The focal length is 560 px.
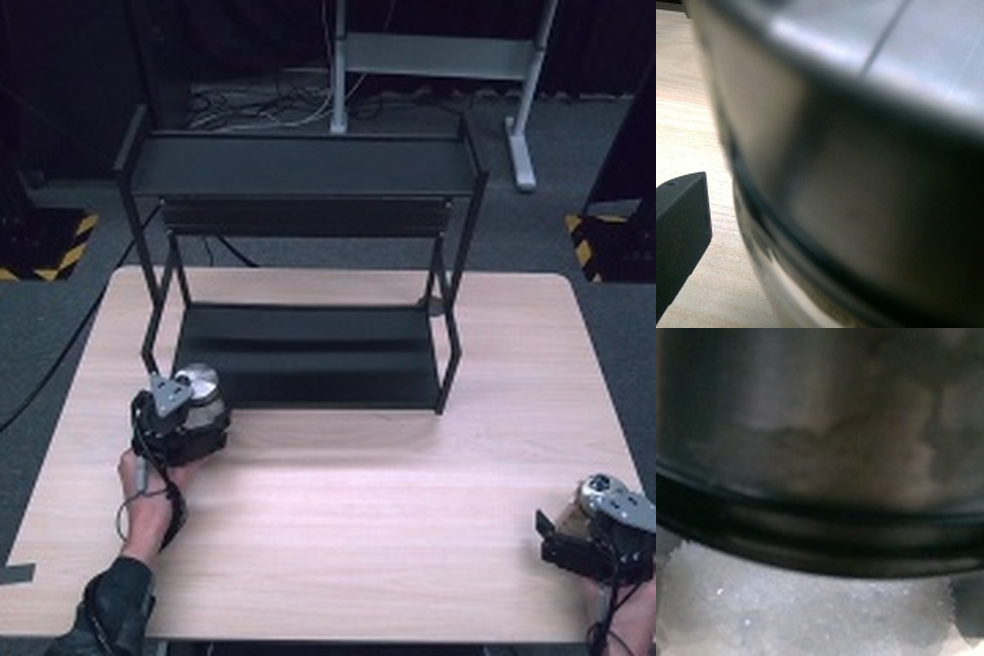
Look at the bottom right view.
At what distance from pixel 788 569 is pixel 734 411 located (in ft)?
0.053

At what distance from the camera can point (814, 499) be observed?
45 mm

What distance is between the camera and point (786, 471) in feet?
0.141

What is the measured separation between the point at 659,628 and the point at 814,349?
0.039m

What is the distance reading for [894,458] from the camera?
0.042 meters

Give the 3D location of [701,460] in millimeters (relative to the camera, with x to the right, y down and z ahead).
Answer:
(-10, -2, 44)

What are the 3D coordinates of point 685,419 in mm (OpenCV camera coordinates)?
(-10, -5, 42)

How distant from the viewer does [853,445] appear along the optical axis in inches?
1.62

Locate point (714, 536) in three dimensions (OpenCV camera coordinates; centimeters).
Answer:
(-0.9, 0.4, 4.8)

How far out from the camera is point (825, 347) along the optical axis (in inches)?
1.42

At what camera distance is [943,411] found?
0.131ft

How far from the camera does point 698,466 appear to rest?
0.145 ft

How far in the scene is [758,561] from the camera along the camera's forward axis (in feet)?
0.162

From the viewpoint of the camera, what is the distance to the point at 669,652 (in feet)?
0.204
